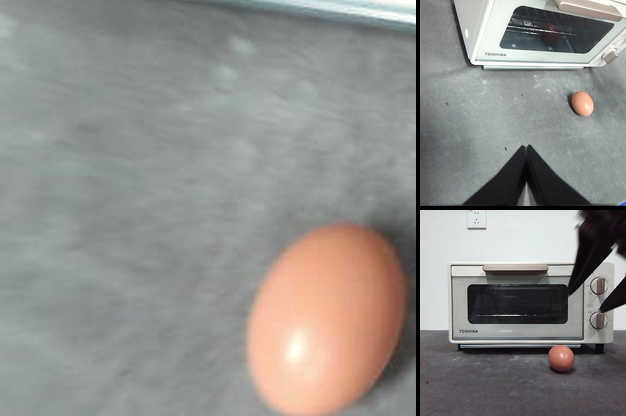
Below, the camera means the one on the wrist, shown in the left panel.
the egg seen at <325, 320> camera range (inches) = 8.2
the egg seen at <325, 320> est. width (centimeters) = 4.3
